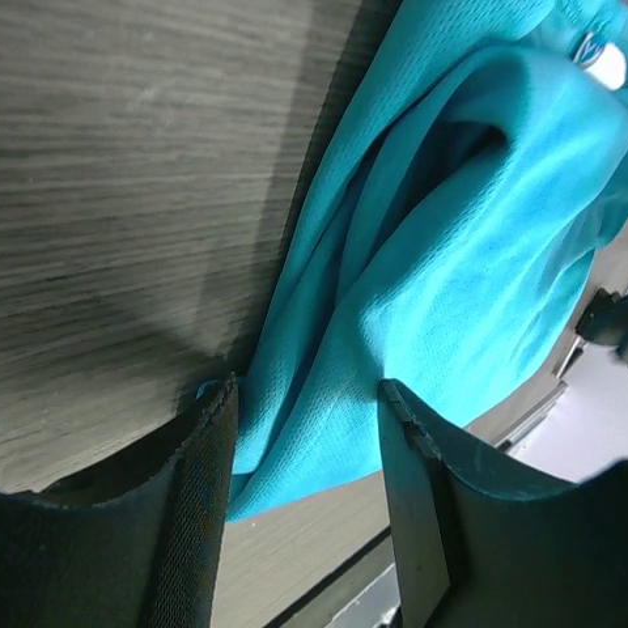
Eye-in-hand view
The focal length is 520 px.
Going 0.8 inches along the direction the fingers point: short of the cloth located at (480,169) still? Return a boolean.
Answer:
true
Based on this wrist cam shot, is the cloth left of where the TCP is now? Return a boolean.
Answer:
false
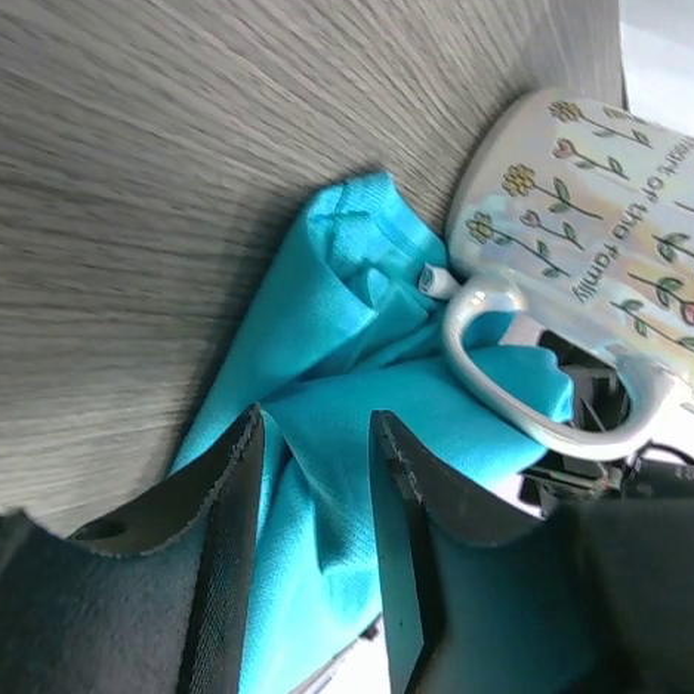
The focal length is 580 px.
Going 2 inches along the direction the fingers point: short of the mug still? Return a boolean.
Answer:
true
Based on this wrist cam shot, is the mug left of where the TCP is now? Return a boolean.
Answer:
false
